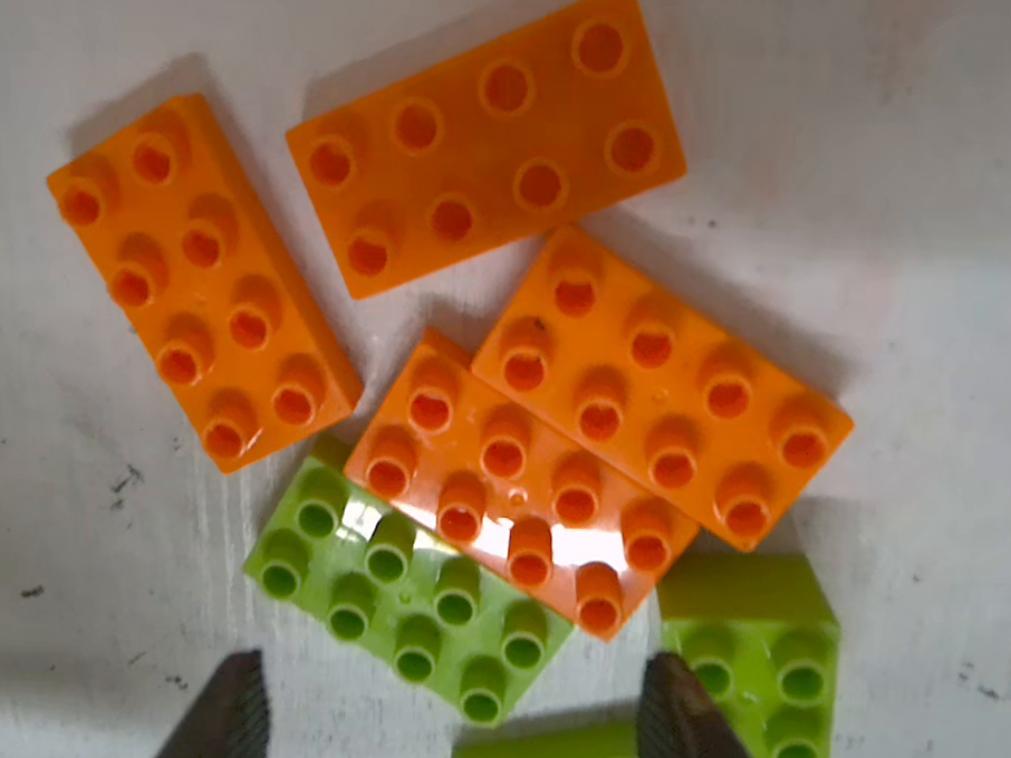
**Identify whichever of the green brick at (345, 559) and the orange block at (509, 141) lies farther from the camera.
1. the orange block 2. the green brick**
2

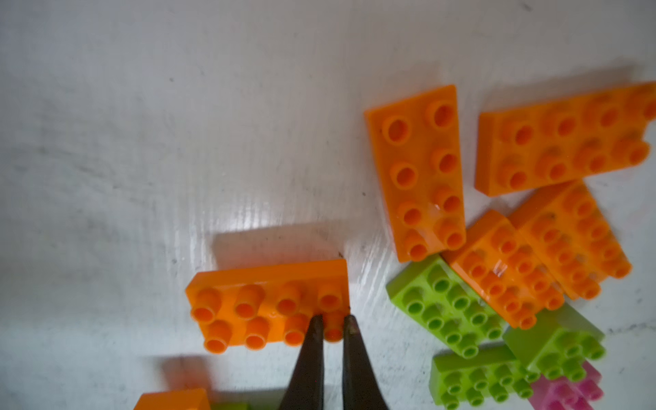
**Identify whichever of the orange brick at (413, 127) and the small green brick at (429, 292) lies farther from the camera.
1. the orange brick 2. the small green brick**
2

